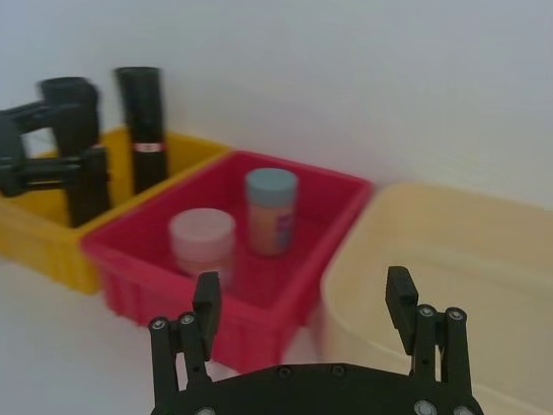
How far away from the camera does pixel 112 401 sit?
281mm

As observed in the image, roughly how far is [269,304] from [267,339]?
98 mm

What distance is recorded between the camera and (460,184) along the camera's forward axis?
0.407 metres

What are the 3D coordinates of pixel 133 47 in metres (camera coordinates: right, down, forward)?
(-0.187, -0.210, 0.515)

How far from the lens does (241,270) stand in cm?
38.7

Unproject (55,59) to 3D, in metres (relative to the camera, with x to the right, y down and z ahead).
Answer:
(-0.329, -0.221, 0.588)

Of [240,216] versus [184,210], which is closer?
[184,210]

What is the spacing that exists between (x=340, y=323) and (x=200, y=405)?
0.472 feet

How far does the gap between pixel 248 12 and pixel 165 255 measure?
0.278 m

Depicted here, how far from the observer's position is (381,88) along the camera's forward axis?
403mm

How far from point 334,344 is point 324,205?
0.220 meters

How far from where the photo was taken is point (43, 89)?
35.1 centimetres

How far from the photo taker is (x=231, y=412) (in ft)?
0.326

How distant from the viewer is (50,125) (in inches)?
13.38

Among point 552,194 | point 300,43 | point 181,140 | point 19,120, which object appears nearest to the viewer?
point 19,120

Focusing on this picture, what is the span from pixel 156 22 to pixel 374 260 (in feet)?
1.265

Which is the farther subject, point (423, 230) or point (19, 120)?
point (423, 230)

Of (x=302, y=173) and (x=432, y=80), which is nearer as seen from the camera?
(x=432, y=80)

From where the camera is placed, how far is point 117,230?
33.5 cm

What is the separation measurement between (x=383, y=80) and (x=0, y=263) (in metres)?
0.413

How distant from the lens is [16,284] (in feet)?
1.188

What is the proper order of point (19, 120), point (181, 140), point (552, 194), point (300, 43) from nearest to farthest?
point (19, 120) → point (552, 194) → point (300, 43) → point (181, 140)

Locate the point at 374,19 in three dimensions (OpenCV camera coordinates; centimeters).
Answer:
(9.5, -18.3, 37.7)
